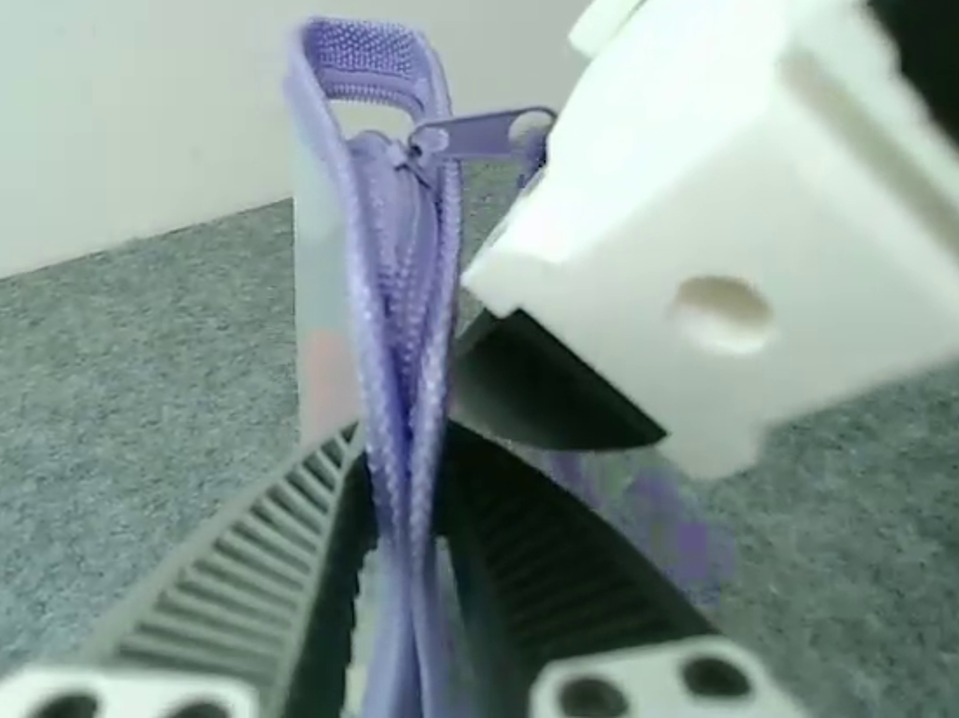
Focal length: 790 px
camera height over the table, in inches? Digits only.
10.9
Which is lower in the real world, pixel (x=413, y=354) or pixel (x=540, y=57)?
pixel (x=540, y=57)
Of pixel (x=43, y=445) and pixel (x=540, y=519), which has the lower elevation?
pixel (x=43, y=445)
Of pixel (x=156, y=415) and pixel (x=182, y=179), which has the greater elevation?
pixel (x=182, y=179)
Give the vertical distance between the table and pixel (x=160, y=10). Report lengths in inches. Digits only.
5.1
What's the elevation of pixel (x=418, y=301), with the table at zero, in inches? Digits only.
7.7
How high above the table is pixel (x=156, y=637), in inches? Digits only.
7.9
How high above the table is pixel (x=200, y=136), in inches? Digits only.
2.1
